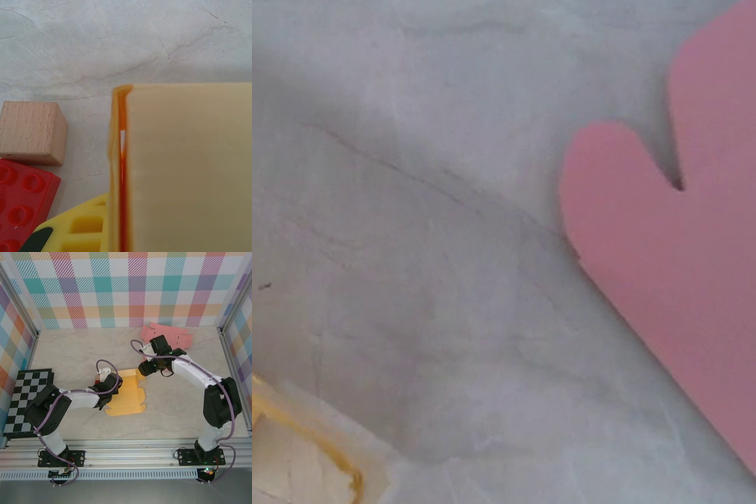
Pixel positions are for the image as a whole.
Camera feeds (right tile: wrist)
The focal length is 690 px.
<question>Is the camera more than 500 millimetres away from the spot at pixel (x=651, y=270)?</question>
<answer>No.</answer>
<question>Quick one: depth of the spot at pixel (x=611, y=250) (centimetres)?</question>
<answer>23 centimetres.</answer>
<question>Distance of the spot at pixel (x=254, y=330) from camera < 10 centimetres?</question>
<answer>No.</answer>
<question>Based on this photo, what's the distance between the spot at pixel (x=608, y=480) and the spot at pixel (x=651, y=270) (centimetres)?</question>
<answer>7 centimetres.</answer>
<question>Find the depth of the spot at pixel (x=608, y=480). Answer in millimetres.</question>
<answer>216 millimetres.</answer>
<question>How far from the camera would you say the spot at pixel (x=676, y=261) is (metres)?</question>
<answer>0.23 metres.</answer>
